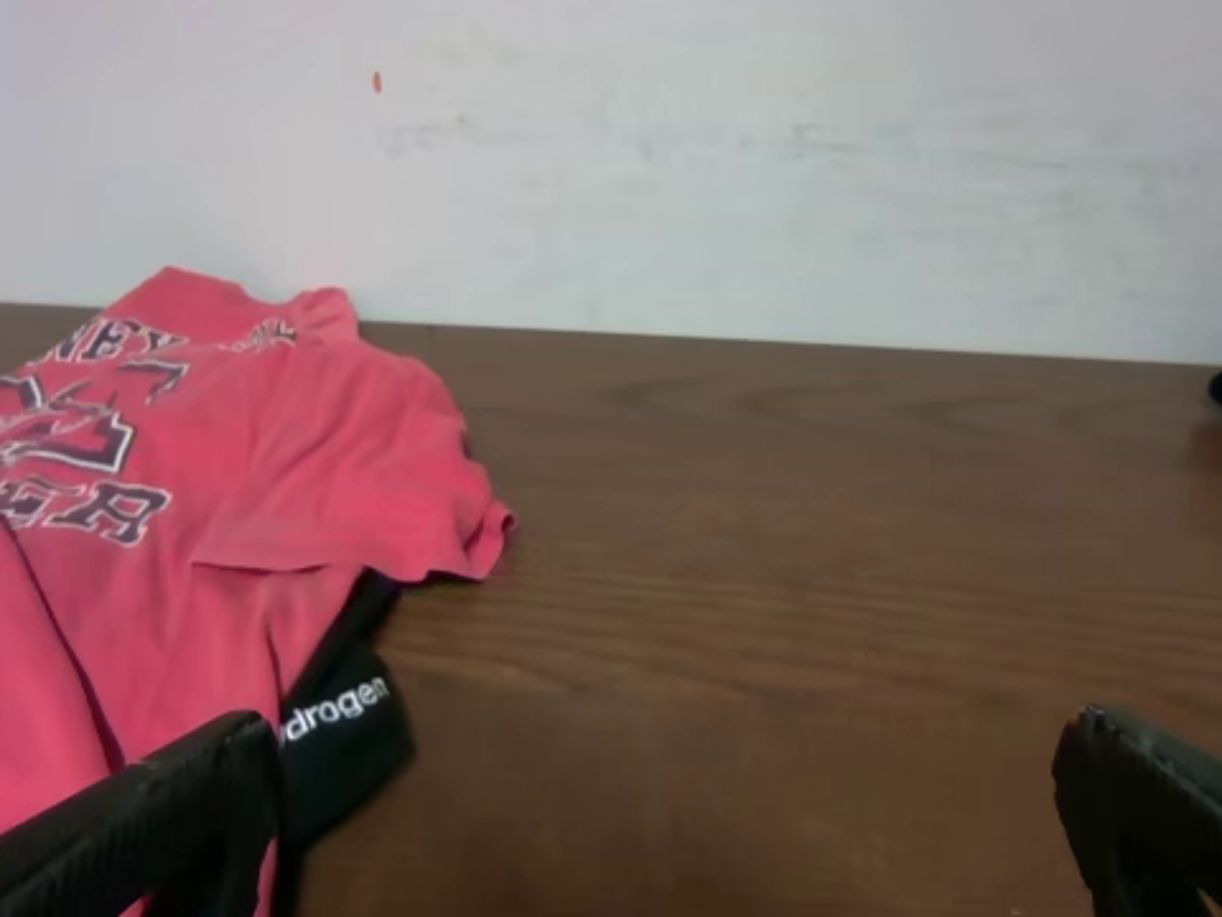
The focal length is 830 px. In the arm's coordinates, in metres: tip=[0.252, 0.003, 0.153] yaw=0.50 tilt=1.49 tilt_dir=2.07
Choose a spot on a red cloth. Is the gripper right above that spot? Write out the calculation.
Red cloth: pixel (126, 531)
Where the gripper would land: below the image
Offset right in the image ≈ -0.217 m
Offset up in the image ≈ 0.208 m
Image right, in the arm's axes = (cos(yaw), sin(yaw)) = (cos(0.50), sin(0.50)) = (0.878, 0.479)
Image up, in the arm's axes = (-sin(yaw), cos(yaw)) = (-0.479, 0.878)
Move = offset right × image right + offset up × image up = -0.217 × (0.878, 0.479) + 0.208 × (-0.479, 0.878) = (-0.290, 0.079) m
Goal = tip + move = (0.252, 0.003) + (-0.290, 0.079) = (-0.038, 0.082) m
Length of the move = √((-0.290)² + 0.079²) = 0.301 m
Lined up (within 0.02 m)? 0.301 ≥ 0.02, so no
